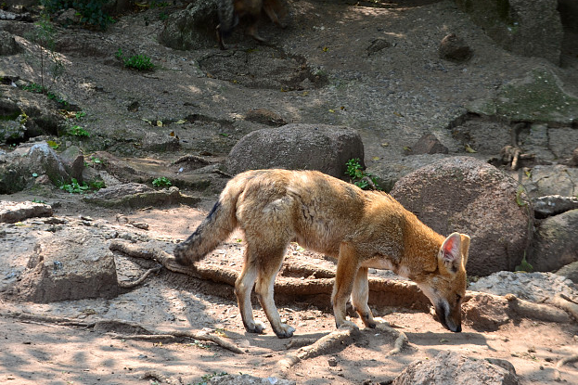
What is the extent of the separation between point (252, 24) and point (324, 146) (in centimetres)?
1293

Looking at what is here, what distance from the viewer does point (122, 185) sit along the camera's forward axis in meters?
17.8

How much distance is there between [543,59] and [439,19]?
3410mm

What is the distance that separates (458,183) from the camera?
50.3 feet

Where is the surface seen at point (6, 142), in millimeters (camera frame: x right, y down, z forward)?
(-4223, -748, 20803)

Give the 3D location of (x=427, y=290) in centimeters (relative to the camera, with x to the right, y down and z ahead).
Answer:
(129, 92, 1300)

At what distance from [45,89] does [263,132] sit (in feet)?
16.6

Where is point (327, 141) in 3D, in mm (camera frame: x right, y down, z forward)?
(557, -730, 19879)

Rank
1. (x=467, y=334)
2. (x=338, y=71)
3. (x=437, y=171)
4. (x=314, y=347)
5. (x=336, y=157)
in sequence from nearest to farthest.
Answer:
(x=314, y=347)
(x=467, y=334)
(x=437, y=171)
(x=336, y=157)
(x=338, y=71)

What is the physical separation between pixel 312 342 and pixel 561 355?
217cm

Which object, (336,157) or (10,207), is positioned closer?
(10,207)

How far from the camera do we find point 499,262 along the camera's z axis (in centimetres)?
1496

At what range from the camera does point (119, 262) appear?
13449 millimetres

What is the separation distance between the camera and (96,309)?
1176 cm

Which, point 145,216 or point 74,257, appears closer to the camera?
point 74,257

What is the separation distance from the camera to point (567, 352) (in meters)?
11.9

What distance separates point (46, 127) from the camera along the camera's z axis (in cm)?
2228

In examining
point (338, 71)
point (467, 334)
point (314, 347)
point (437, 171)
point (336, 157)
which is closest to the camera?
point (314, 347)

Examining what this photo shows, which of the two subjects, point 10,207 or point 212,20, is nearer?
point 10,207

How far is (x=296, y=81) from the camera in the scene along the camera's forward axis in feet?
96.7

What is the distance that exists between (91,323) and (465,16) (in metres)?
21.7

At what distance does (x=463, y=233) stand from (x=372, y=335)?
3261 mm

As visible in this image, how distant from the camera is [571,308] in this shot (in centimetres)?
1301
